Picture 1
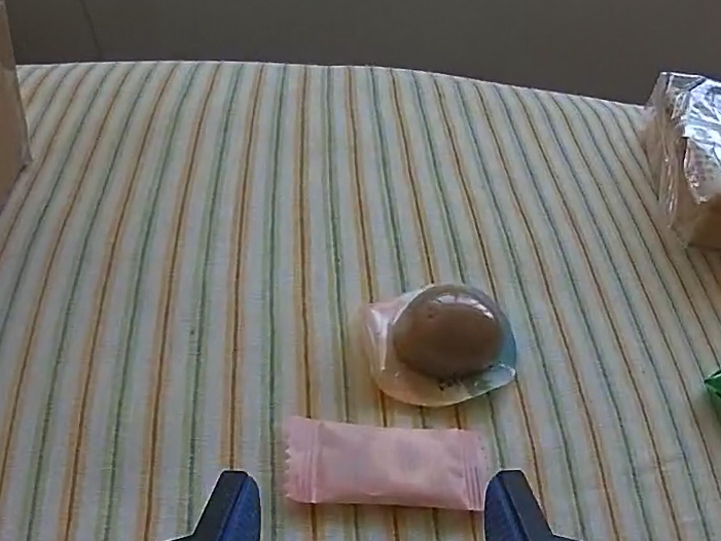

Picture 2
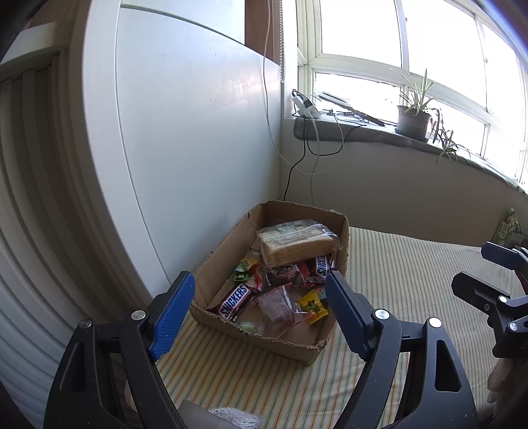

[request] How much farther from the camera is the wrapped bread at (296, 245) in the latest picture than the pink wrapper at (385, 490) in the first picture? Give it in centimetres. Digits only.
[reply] 14.8
